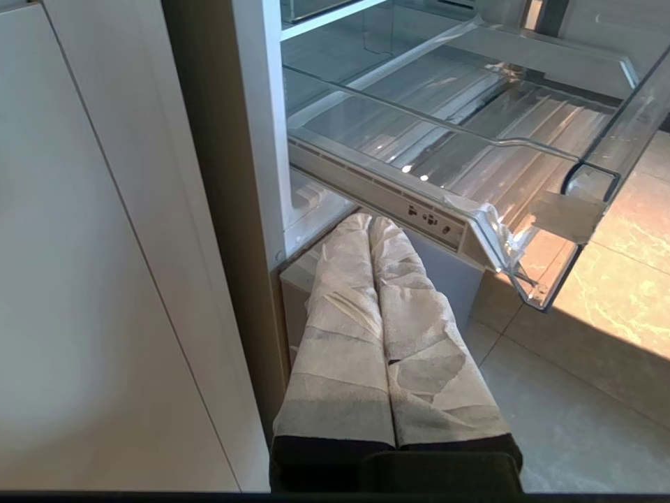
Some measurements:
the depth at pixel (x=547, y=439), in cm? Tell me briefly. The depth of pixel (x=547, y=439) is 119.1 cm.
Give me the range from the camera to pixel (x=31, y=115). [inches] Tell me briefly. From where the picture was taken, pixel (x=31, y=115) is about 9.7 in away.
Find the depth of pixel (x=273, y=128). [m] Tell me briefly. Measured from the camera, pixel (x=273, y=128) is 0.387 m away.
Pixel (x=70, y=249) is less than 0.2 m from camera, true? no
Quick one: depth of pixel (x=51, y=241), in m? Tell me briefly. In this image, the depth of pixel (x=51, y=241) is roughly 0.290 m.
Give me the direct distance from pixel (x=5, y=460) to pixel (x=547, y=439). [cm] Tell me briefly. Taking depth into account, pixel (x=5, y=460) and pixel (x=547, y=439) are 121.9 cm apart.
